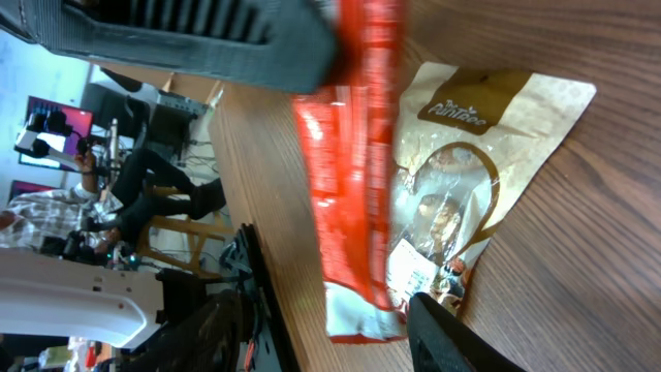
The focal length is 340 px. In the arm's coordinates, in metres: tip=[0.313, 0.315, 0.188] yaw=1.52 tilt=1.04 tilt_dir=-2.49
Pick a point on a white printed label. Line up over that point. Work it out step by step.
White printed label: at (411, 269)
Where the gripper would land: (384, 304)
Offset right in the image ≈ -0.086 m (as if seen from straight overhead; perspective puts the point's pixel right of the landing spot)
Offset up in the image ≈ 0.019 m
Image right, in the arm's axes = (cos(yaw), sin(yaw)) = (cos(1.52), sin(1.52)) = (0.051, 0.999)
Image up, in the arm's axes = (-sin(yaw), cos(yaw)) = (-0.999, 0.051)
Move = offset right * image right + offset up * image up = -0.086 * (0.051, 0.999) + 0.019 * (-0.999, 0.051) = (-0.023, -0.085) m
Target = tip + move = (0.313, 0.315) + (-0.023, -0.085) = (0.290, 0.230) m
Distance to move = sqrt((-0.023)^2 + (-0.085)^2) = 0.088 m
Lined up before the move (within 0.02 m)? 0.088 >= 0.02, so no
